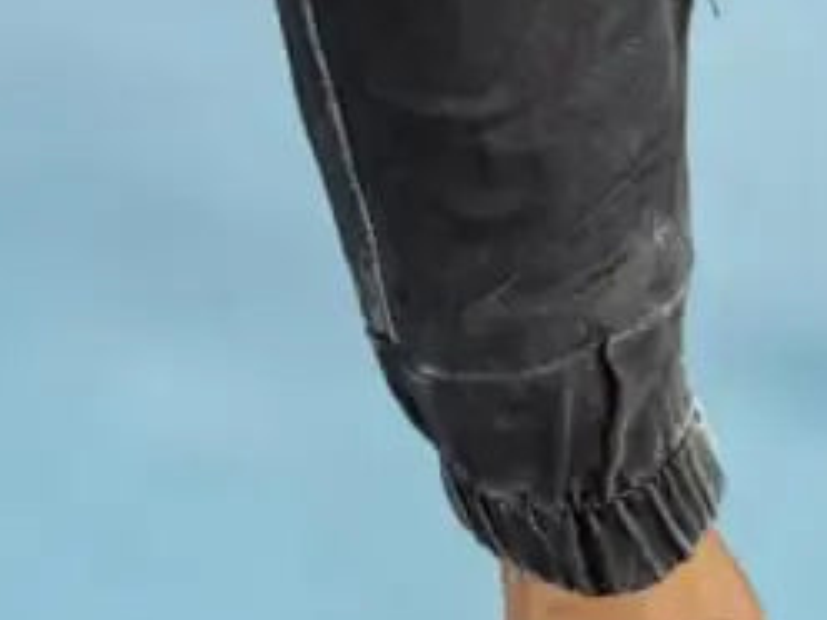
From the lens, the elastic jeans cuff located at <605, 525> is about 106.7 centimeters away.
